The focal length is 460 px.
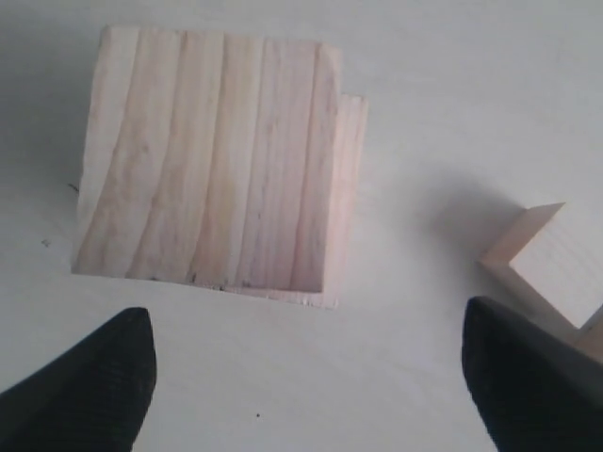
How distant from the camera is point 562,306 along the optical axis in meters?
0.202

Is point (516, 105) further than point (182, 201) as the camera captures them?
Yes

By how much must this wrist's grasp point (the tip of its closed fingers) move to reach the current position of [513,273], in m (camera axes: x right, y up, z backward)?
(0.094, 0.004, -0.088)

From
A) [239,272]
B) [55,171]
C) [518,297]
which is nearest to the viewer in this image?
[239,272]

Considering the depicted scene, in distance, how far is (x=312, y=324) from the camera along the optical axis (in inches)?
9.59

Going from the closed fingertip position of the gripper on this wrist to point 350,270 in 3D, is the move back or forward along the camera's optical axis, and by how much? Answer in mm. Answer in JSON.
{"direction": "forward", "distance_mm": 125}

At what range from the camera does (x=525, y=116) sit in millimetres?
249

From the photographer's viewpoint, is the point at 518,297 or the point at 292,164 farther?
the point at 518,297

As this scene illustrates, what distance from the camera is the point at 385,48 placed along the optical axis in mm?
256

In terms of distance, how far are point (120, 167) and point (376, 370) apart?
0.590 feet

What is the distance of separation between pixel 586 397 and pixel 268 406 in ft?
0.635

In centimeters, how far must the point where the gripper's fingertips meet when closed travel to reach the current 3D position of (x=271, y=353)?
13.1

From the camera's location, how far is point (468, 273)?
0.797ft

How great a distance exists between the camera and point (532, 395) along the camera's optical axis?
0.088 metres

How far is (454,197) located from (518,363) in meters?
0.163

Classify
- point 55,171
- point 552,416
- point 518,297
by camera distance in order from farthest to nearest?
point 55,171 > point 518,297 > point 552,416

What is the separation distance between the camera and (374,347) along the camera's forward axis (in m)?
0.241

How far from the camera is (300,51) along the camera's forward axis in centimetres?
11.2

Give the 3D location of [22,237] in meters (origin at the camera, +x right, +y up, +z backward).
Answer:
(-0.151, -0.016, -0.254)

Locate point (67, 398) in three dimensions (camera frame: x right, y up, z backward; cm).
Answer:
(-4.0, -3.3, -8.0)

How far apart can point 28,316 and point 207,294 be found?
0.317 feet

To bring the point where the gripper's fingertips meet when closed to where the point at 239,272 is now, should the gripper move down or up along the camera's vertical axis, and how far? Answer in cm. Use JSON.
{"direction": "up", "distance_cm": 1.8}

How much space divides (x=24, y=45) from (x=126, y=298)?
0.506 feet

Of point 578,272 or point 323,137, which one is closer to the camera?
point 323,137

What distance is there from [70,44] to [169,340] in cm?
17.3

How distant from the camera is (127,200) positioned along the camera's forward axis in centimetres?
11.0

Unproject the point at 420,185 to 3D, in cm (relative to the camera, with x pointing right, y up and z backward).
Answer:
(6.4, 1.2, -24.8)
